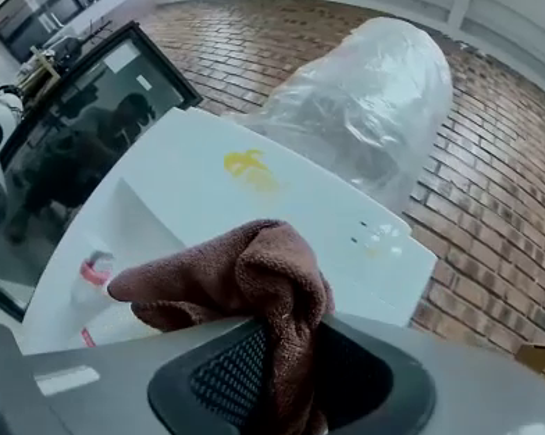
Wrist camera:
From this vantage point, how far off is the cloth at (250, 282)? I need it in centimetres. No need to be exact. Maybe 9 cm.
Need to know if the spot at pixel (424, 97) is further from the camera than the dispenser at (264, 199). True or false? true
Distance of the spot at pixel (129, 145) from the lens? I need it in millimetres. I'd say 582 mm.
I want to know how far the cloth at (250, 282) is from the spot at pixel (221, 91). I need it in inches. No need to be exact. Around 39 in.
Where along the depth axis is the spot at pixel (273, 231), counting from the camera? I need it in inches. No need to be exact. I'd say 4 in.
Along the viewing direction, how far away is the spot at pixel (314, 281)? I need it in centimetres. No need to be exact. Around 9 cm.
